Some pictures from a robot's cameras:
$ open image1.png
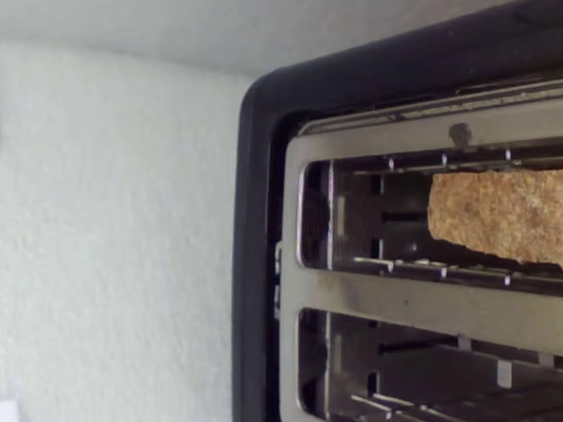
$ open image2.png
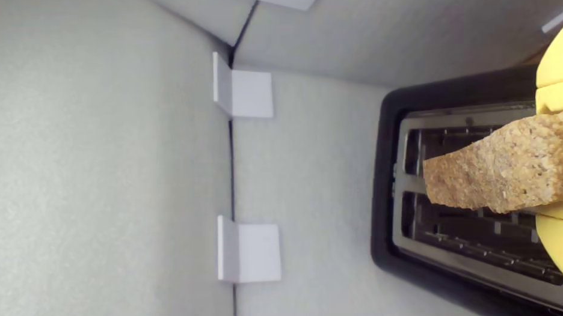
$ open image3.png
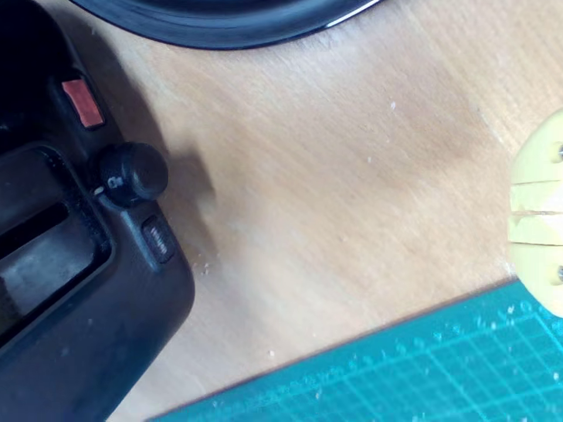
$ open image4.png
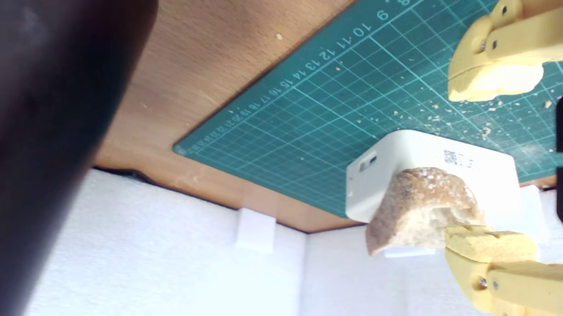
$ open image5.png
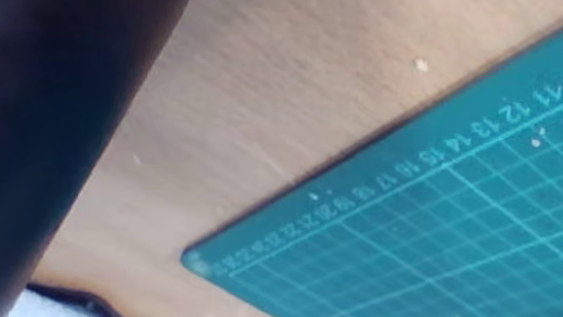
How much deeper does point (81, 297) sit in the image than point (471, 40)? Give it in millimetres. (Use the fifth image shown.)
277 millimeters.
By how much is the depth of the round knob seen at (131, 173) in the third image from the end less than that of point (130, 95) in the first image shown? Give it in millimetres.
286 millimeters.
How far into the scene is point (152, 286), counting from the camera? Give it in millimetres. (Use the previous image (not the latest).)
458 millimeters.
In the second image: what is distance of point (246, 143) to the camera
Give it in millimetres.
629 millimeters.
